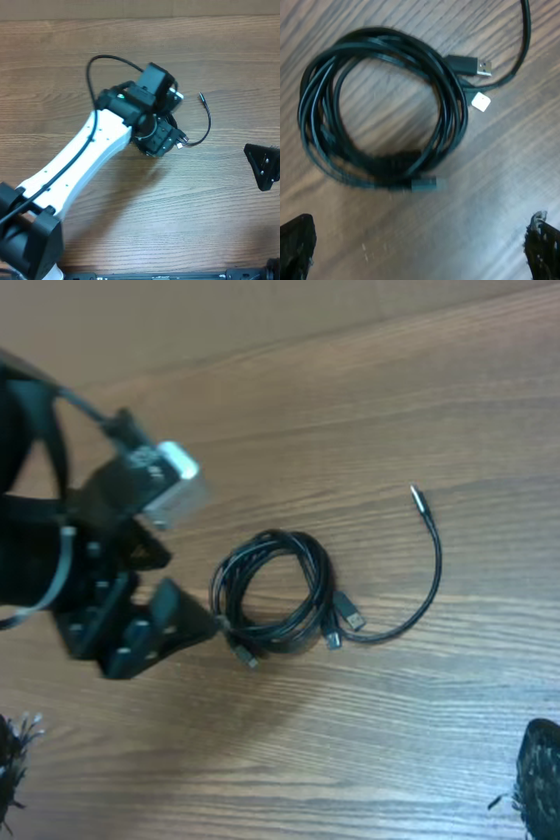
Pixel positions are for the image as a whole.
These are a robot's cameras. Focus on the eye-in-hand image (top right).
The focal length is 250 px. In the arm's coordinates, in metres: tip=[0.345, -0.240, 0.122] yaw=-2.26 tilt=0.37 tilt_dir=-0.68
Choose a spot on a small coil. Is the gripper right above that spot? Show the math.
Small coil: pixel (312, 117)
Going straight down, the gripper lands at: (424, 169)
Error right in the picture ≈ -0.091 m
Error up in the picture ≈ 0.043 m
Picture right, in the arm's axes = (cos(yaw), sin(yaw)) = (cos(-2.26), sin(-2.26)) = (-0.636, -0.772)
Picture up, in the arm's axes = (-sin(yaw), cos(yaw)) = (0.772, -0.636)
Move = error right × picture right + error up × picture up = -0.091 × (-0.636, -0.772) + 0.043 × (0.772, -0.636) = (0.091, 0.043) m
Target = tip + move = (0.345, -0.240) + (0.091, 0.043) = (0.436, -0.197) m
Length of the move = √(0.091² + 0.043²) = 0.101 m
Lined up (within 0.02 m)? 0.101 ≥ 0.02, so no
